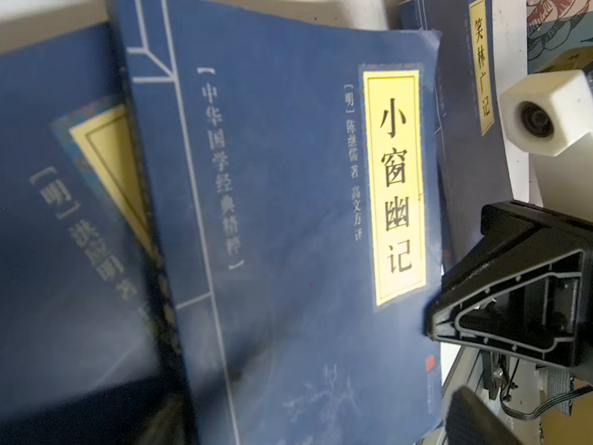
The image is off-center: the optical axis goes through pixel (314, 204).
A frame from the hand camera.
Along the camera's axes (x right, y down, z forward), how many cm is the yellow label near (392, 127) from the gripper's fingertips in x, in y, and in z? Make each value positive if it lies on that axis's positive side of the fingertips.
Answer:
(3.2, -7.8, 4.9)
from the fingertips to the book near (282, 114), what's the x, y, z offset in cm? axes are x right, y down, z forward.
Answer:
(-0.9, -7.5, 1.2)
